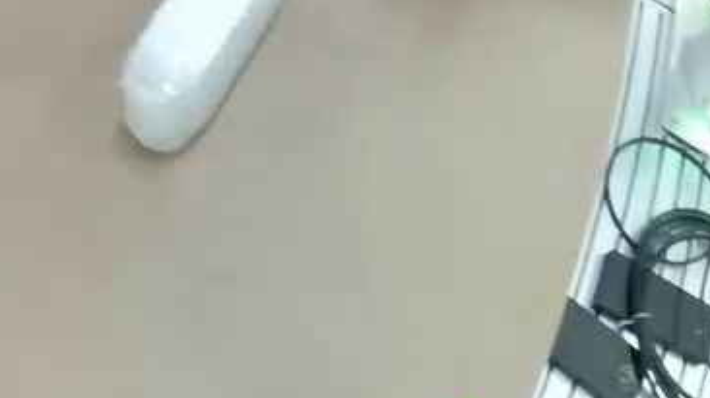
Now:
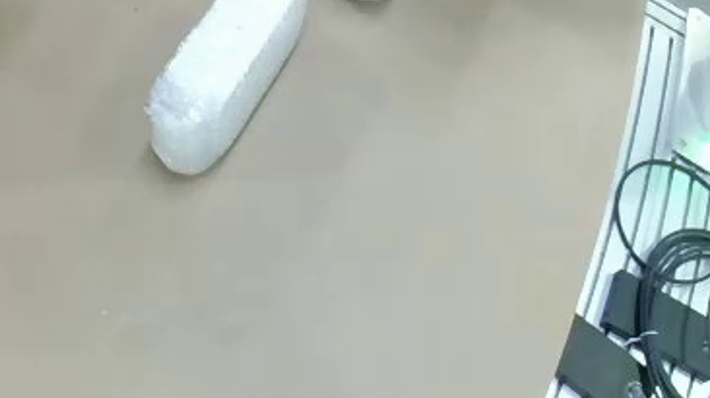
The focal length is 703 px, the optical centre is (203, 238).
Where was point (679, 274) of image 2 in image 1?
[671, 255]
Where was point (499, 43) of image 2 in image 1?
[487, 15]
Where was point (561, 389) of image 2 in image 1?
[552, 373]
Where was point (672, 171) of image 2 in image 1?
[663, 149]
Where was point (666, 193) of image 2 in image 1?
[657, 171]
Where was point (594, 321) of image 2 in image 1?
[585, 302]
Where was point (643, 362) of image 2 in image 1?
[635, 345]
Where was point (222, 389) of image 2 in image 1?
[199, 376]
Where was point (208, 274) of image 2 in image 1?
[184, 256]
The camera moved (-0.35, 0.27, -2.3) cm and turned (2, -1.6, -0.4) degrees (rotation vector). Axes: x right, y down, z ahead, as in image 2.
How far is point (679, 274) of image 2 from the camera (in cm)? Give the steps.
In image 1: (671, 255)
Lens distortion: too large to triangulate
Depth ~ 61.5 cm
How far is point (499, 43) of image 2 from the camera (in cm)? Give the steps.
In image 1: (487, 15)
Lens distortion: too large to triangulate
Depth ~ 54.7 cm
